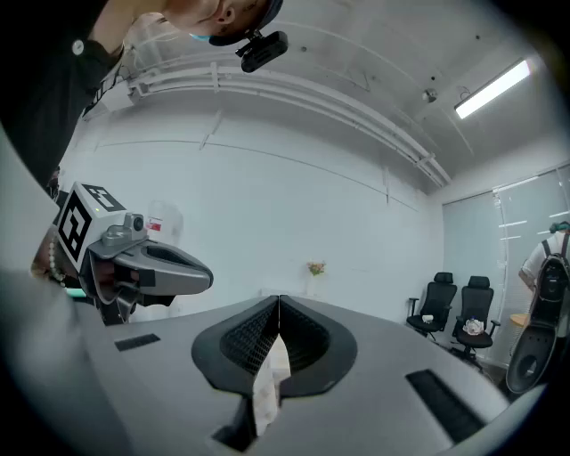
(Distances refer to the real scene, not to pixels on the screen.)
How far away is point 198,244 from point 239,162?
2.905ft

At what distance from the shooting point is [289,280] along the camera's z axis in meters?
1.19

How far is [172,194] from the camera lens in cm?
109.7

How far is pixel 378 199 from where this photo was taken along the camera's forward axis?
145.6 cm

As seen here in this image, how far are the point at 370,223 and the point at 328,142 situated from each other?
111.0cm

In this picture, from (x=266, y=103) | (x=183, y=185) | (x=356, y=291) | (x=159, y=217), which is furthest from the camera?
(x=266, y=103)

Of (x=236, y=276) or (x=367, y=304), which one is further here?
(x=367, y=304)

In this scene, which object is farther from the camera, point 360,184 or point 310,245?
point 360,184

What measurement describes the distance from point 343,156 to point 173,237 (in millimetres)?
2036

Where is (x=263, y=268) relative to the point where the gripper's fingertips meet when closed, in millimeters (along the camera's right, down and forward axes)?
(-176, 303, 1056)

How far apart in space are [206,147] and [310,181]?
1.19m

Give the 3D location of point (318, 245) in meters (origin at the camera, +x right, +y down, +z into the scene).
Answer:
(0.333, 0.162, 1.264)

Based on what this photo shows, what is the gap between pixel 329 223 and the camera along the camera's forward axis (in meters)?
1.31

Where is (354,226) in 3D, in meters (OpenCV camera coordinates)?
(0.768, -0.021, 1.352)

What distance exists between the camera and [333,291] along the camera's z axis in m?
1.24

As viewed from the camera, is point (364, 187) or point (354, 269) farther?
point (364, 187)

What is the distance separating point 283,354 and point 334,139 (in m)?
2.17

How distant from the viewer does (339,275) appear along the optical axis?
1.26 metres

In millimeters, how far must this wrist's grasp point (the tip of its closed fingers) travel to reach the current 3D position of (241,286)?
1166

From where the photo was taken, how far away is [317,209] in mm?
1304

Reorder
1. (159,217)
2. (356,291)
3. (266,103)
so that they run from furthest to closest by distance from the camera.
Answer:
(266,103), (356,291), (159,217)

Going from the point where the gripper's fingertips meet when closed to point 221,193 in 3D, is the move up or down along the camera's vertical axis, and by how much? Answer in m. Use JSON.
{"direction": "up", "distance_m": 0.382}

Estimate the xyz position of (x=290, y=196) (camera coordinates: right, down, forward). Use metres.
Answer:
(0.068, -0.312, 1.277)

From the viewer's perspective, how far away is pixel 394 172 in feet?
5.23

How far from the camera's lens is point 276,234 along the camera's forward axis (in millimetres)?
1214

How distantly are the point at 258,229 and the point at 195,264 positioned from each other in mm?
1045

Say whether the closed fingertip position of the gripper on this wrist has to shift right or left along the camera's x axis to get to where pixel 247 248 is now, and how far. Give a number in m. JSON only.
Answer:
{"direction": "left", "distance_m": 0.317}
